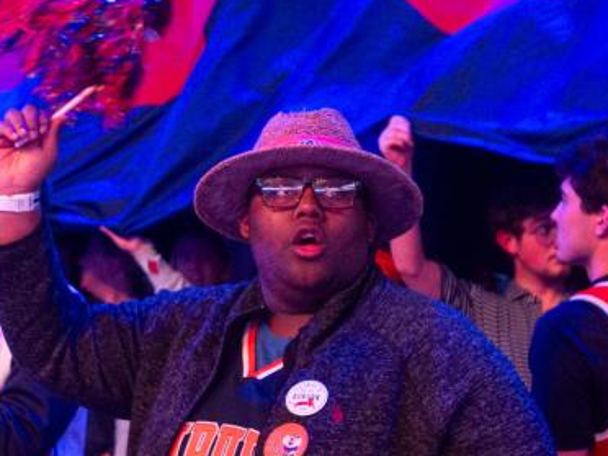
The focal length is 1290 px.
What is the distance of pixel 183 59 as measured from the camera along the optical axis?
377 cm

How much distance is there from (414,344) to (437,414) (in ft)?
0.39

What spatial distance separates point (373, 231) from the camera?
2097mm

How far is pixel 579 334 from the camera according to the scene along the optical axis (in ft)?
8.10

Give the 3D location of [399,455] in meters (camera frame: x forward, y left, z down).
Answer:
(1.79, -0.13, 0.31)

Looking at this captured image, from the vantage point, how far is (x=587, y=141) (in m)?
2.67

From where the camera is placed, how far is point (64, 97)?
2870 millimetres

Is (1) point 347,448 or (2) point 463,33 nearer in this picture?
(1) point 347,448

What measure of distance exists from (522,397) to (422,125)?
1.46 meters

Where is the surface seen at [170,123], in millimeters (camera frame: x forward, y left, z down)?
(3648, 379, -297)

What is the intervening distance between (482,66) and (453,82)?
80 mm

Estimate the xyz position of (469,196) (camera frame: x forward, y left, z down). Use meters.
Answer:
(3.73, -0.47, -0.09)

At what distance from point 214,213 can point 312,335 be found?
1.40 ft

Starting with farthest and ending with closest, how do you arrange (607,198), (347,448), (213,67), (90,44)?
(213,67) → (90,44) → (607,198) → (347,448)

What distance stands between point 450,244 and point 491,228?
0.14 metres

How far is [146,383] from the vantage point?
2.14 m

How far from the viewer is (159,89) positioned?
3.75 metres

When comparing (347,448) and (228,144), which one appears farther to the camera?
(228,144)

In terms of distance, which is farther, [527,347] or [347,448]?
[527,347]

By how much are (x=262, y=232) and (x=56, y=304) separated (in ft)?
1.26

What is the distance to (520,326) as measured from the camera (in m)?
3.40

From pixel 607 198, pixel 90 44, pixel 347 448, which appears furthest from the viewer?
pixel 90 44

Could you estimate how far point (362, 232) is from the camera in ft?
6.67
